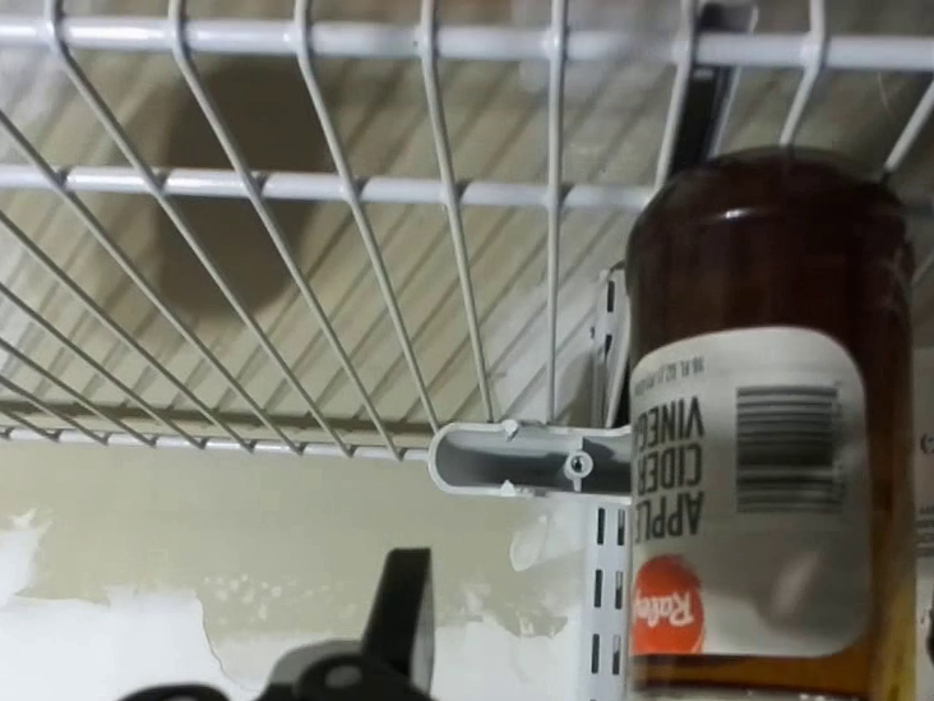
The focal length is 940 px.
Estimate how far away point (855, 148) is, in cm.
21.0
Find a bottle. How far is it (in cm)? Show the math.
Pixel: (768, 700)
Edge pixels: (633, 473), (909, 470)
Span in the image = sqrt((909 - 633)^2 + (473 - 470)^2) = 276 px
Real span: about 5.4 cm
Depth = focal length * real span / span in the image = 940 * 5.4 / 276 = 18.4 cm
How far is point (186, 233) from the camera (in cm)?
26.5
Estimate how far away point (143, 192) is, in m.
0.249
